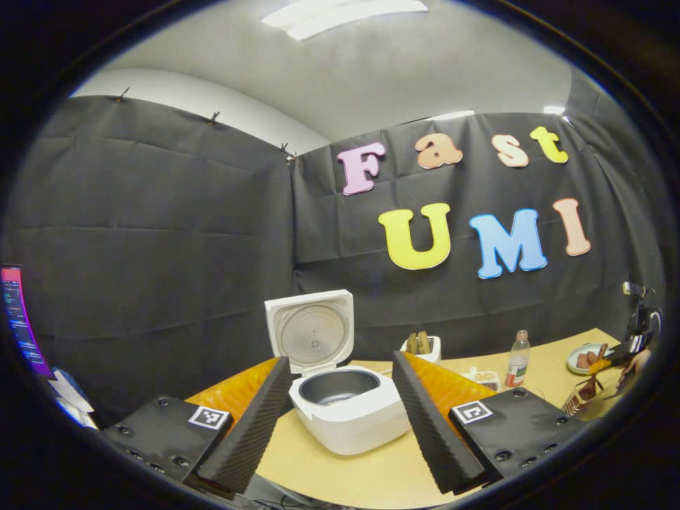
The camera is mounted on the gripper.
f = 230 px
Give the depth of pixel (363, 303) relative to the camera.
1. 50.9 centimetres 2. 106.8 centimetres 3. 154.6 centimetres 4. 73.7 centimetres
2
What's the camera depth reading for pixel (280, 321)?
1. 54.1 centimetres 2. 101.8 centimetres 3. 191.5 centimetres
1
Are the camera and pixel (245, 111) separated by more than 400 centimetres?
1. Yes 2. No
2
